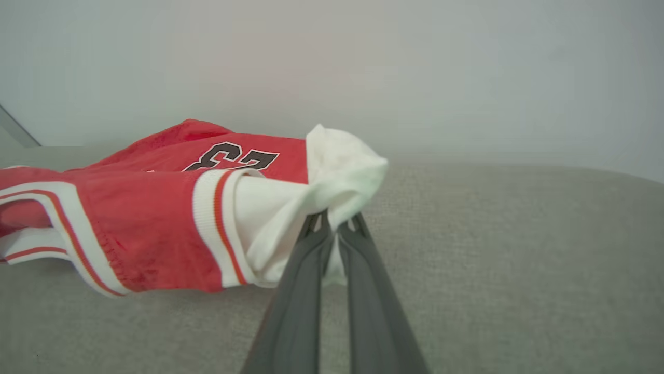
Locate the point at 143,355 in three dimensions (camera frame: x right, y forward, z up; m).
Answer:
(-0.119, 0.154, -0.109)

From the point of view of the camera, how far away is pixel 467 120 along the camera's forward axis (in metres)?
0.394

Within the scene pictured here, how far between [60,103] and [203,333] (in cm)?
64.9

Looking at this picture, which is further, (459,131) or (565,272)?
(459,131)

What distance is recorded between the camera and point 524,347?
0.144 m

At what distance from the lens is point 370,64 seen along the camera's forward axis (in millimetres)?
360

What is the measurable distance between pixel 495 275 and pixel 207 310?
204 mm

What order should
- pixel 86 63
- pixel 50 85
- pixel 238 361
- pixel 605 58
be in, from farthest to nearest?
pixel 50 85 > pixel 86 63 > pixel 605 58 > pixel 238 361

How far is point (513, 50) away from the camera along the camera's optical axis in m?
0.321

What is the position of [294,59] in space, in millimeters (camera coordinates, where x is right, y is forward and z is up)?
(-53, 372, 183)

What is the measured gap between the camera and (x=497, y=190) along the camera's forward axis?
24.4 centimetres

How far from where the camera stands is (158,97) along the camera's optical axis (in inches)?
17.84

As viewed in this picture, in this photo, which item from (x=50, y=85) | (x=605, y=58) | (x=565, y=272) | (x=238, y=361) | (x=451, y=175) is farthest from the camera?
(x=50, y=85)

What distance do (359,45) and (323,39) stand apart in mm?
49

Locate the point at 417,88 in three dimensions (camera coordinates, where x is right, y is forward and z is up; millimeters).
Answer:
(128, 373, 142)

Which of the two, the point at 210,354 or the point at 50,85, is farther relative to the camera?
the point at 50,85

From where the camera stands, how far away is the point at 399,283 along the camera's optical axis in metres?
0.178

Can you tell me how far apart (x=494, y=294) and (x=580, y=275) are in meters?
0.071

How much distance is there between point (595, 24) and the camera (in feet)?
0.934

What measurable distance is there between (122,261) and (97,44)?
1.539ft

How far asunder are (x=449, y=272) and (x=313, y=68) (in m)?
0.326

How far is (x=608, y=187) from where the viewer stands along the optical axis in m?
0.241
